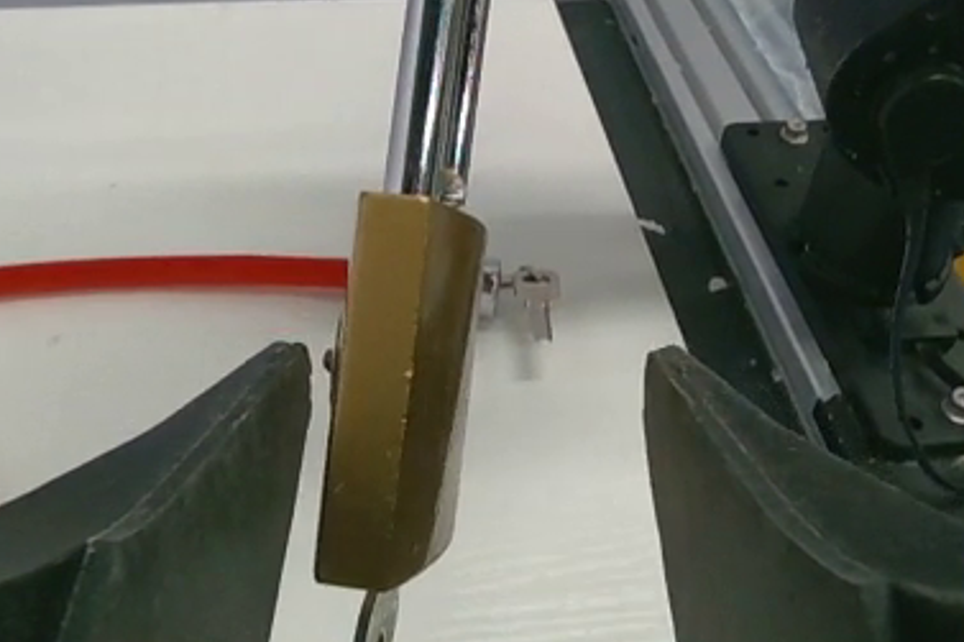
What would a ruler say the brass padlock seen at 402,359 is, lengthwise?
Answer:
roughly 4 centimetres
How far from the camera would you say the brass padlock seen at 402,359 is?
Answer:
roughly 10 centimetres
